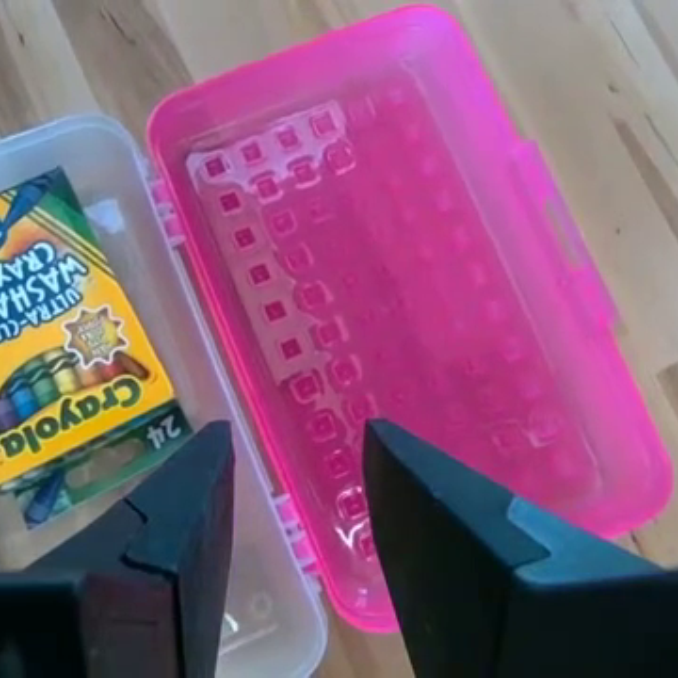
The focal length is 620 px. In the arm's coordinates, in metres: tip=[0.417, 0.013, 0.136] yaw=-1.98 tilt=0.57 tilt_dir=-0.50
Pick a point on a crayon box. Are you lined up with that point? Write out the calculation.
Crayon box: pixel (36, 343)
Going straight down, the gripper lands at: (261, 458)
Offset right in the image ~ -0.079 m
Offset up in the image ~ 0.040 m
Image right, in the arm's axes = (cos(yaw), sin(yaw)) = (cos(-1.98), sin(-1.98)) = (-0.398, -0.917)
Image up, in the arm's axes = (-sin(yaw), cos(yaw)) = (0.917, -0.398)
Move = offset right * image right + offset up * image up = -0.079 * (-0.398, -0.917) + 0.040 * (0.917, -0.398) = (0.068, 0.057) m
Target = tip + move = (0.417, 0.013) + (0.068, 0.057) = (0.485, 0.070) m
Distance to move = sqrt(0.068**2 + 0.057**2) = 0.089 m
Lined up (within 0.02 m)? 0.089 >= 0.02, so no
